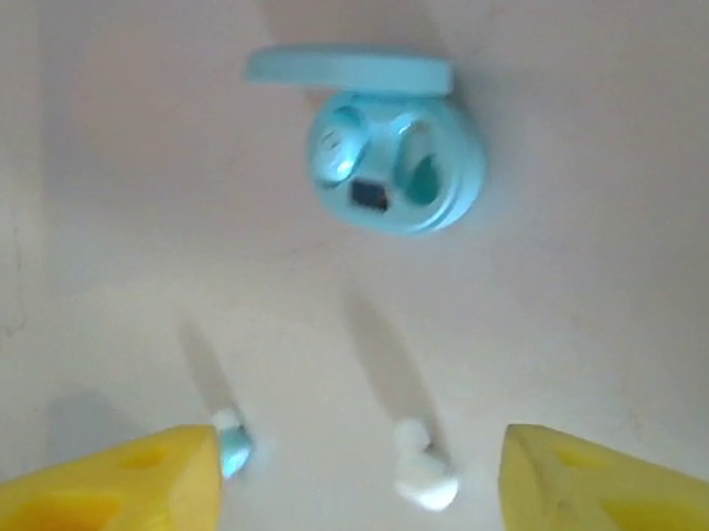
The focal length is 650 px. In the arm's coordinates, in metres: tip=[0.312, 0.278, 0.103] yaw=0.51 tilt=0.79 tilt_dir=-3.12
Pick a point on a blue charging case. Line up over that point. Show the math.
Blue charging case: at (397, 165)
Where the gripper would land: (608, 326)
Gap right in the image: about -0.055 m
Gap up in the image: about 0.040 m
Image right, in the arm's axes = (cos(yaw), sin(yaw)) = (cos(0.51), sin(0.51)) = (0.873, 0.488)
Image up, in the arm's axes = (-sin(yaw), cos(yaw)) = (-0.488, 0.873)
Move = gap right * image right + gap up * image up = -0.055 * (0.873, 0.488) + 0.040 * (-0.488, 0.873) = (-0.068, 0.008) m
Target = tip + move = (0.312, 0.278) + (-0.068, 0.008) = (0.244, 0.286) m
Distance to move = sqrt((-0.068)^2 + 0.008^2) = 0.068 m
Lined up already (within 0.02 m)? 0.068 >= 0.02, so no
